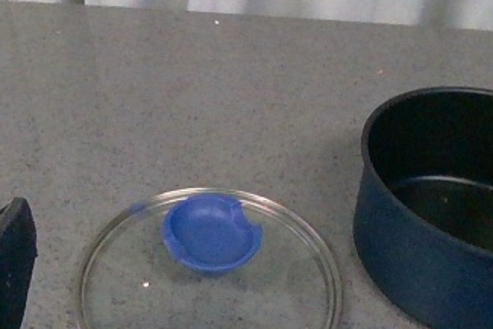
<question>Which way is the lid located at column 208, row 299, left or right of the gripper jaws? Format: JSON</question>
<answer>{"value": "left"}</answer>
<question>In the approach direction, what's the distance between the fingertips and the lid located at column 208, row 299? (Unit: millimeters) Format: JSON</question>
<answer>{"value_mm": 188}</answer>
<question>In the gripper's frame of reference, is the lid located at column 208, row 299 up or down from the jaws' axis, and how much? (Unit: millimeters) Format: JSON Use signs: + is up.</question>
<answer>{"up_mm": -230}</answer>
